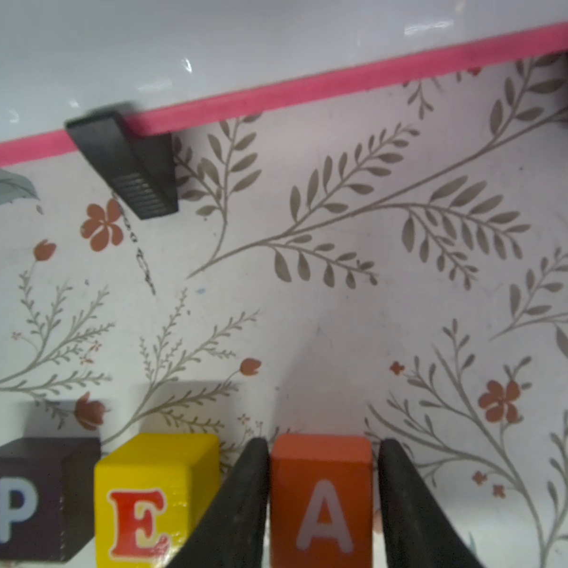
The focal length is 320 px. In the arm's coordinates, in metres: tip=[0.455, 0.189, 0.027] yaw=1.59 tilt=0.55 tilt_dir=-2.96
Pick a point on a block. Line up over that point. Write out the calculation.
Block: at (319, 466)
Where the gripper would land: (324, 461)
Offset right in the picture ≈ -0.001 m
Offset up in the picture ≈ 0.001 m
Picture right, in the arm's axes = (cos(yaw), sin(yaw)) = (cos(1.59), sin(1.59)) = (-0.019, 1.000)
Picture up, in the arm's axes = (-sin(yaw), cos(yaw)) = (-1.000, -0.019)
Move = offset right × picture right + offset up × picture up = -0.001 × (-0.019, 1.000) + 0.001 × (-1.000, -0.019) = (-0.001, -0.001) m
Goal = tip + move = (0.455, 0.189) + (-0.001, -0.001) = (0.454, 0.188) m
Length of the move = √((-0.001)² + (-0.001)²) = 0.001 m
Lined up to begin with (within 0.02 m)? 0.001 < 0.02, so yes
